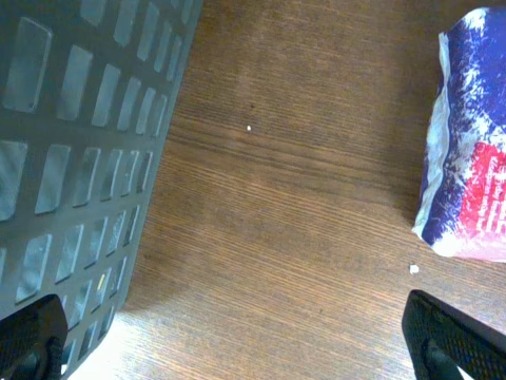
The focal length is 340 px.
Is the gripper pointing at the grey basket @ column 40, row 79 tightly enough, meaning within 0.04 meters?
Nope.
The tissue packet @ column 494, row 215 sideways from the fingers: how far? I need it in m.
0.132 meters right.
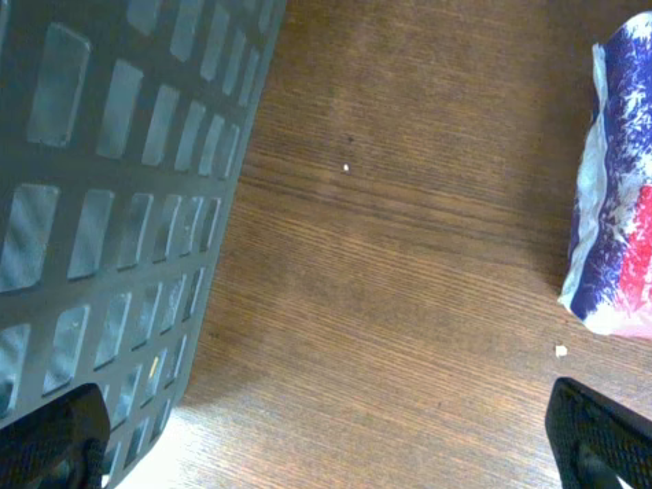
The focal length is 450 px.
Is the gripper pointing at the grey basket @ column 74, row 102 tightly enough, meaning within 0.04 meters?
Nope.
